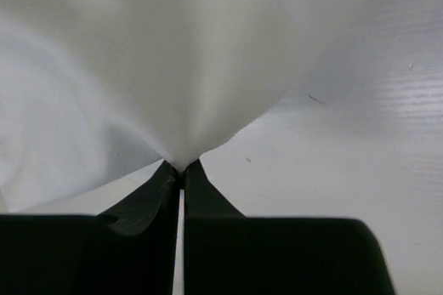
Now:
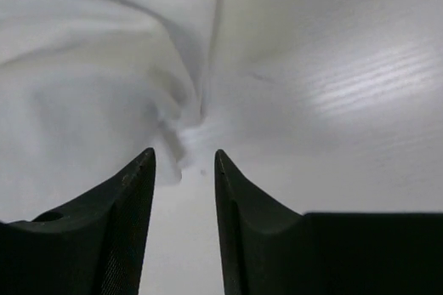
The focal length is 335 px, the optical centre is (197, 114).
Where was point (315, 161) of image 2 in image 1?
[343, 173]
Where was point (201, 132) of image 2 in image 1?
[254, 124]
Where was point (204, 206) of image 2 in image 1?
[241, 180]
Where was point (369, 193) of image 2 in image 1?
[384, 212]
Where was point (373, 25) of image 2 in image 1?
[426, 76]
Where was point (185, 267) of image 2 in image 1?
hidden
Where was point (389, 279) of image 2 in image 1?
on the gripper
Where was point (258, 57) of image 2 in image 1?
[315, 78]
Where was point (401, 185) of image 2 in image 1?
[416, 215]
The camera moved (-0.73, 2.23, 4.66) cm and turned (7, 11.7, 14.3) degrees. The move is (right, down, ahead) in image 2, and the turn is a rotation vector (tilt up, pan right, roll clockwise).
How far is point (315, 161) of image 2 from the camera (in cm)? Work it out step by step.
In image 1: (343, 173)
Lens distortion: small
Without the rotation = (343, 173) rotated by (-7, -11.7, -14.3) degrees = (284, 182)
Disparity in x = 284 − 315 = -31 px
Pixels from centre = 284 − 197 = 87 px
Depth = (focal length × move right − pixels from centre × move ahead) / disparity = (335 × (-0.73) − 87 × 4.66) / (-31) = (-244.55 − 405.42) / (-31) = -649.97 / (-31) = 21.0 cm
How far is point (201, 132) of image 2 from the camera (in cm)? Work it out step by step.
In image 1: (254, 124)
Lens distortion: small
Without the rotation = (254, 124) rotated by (-7, -11.7, -14.3) degrees = (192, 159)
Disparity in y = 159 − 132 = 27 px
Pixels from centre = 159 − 114 = 45 px
Depth = (focal length × move down − pixels from centre × move ahead) / disparity = (335 × 2.23 − 45 × 4.66) / 27 = (747.05 − 209.7) / 27 = 537.35 / 27 = 19.9 cm
